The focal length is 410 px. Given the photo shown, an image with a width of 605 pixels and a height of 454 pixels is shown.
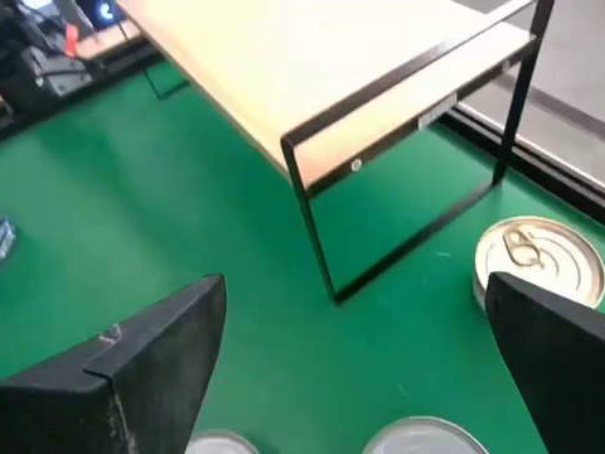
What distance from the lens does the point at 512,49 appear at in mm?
257

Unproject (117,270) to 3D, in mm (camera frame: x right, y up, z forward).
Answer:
(-177, -42, 405)

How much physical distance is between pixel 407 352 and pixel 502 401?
70mm

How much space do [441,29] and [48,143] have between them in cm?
51.4

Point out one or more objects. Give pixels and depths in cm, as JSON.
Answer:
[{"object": "shelf leg", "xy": [309, 221], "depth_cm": 24.9}, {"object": "gold-topped tin", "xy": [541, 262], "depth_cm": 27.7}]

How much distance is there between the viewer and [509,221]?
29.8 centimetres

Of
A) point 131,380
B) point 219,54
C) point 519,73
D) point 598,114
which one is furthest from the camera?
point 598,114

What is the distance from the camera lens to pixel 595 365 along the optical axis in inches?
2.69

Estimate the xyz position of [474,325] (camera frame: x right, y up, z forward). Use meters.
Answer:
(0.131, -0.075, 0.304)

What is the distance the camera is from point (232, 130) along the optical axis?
0.50 meters

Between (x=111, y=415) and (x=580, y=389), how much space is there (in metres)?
0.08

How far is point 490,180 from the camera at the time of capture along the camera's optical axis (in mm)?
375

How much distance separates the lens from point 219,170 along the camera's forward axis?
0.46m

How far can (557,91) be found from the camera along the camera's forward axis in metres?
1.61

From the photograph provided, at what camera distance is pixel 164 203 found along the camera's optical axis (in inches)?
17.59

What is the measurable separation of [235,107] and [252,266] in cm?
15.2

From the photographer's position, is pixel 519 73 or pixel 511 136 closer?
pixel 519 73

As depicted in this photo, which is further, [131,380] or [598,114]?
[598,114]
